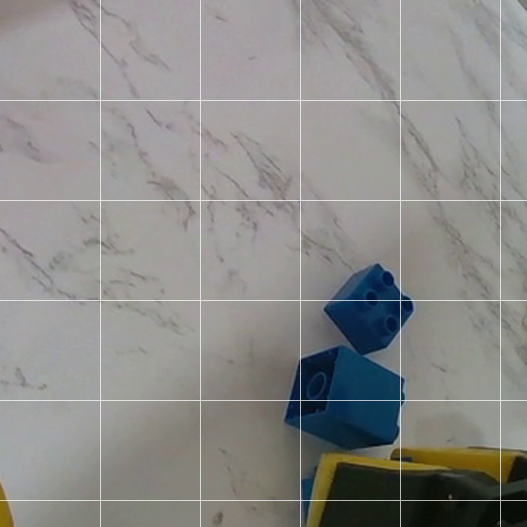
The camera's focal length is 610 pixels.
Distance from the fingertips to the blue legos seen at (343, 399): 0.16 m.
